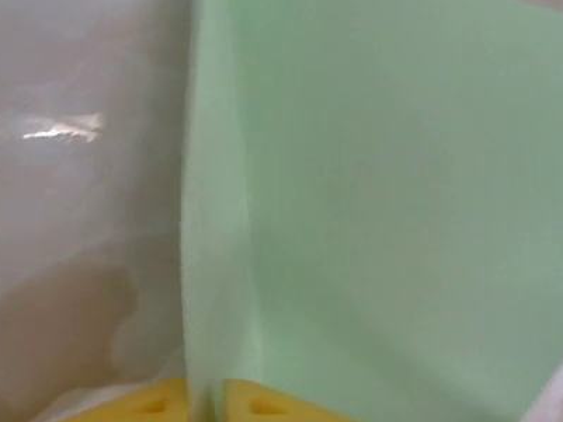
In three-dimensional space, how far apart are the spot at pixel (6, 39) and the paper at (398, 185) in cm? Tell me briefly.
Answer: Approximately 9.6 cm.
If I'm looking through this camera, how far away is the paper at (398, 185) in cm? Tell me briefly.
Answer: Approximately 14.0 cm.
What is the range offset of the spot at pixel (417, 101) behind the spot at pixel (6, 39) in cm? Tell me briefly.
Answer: Around 6.3 cm deeper.
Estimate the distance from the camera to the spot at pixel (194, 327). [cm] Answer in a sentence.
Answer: It's about 10.9 cm away.
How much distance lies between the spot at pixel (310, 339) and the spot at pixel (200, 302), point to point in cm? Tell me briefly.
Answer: Close to 3.6 cm.
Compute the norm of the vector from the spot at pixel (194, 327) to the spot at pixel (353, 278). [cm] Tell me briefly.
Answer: Approximately 4.5 cm.
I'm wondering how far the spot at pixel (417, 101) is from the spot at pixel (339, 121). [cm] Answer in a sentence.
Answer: It comes to 2.6 cm.
